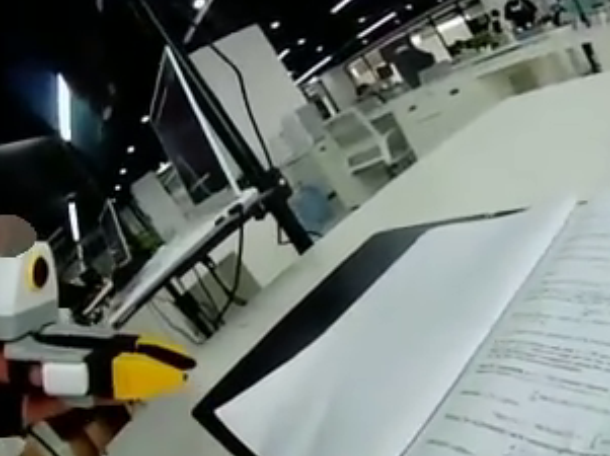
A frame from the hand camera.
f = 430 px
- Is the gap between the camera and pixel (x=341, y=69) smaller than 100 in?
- No.
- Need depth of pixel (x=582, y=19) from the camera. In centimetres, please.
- 417.0 cm.
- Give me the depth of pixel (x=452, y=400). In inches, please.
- 7.7 in.
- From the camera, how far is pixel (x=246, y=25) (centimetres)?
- 501.4 cm.
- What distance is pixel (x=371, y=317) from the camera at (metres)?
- 0.344 m.
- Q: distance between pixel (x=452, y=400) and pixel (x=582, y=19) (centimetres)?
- 590.1 cm.
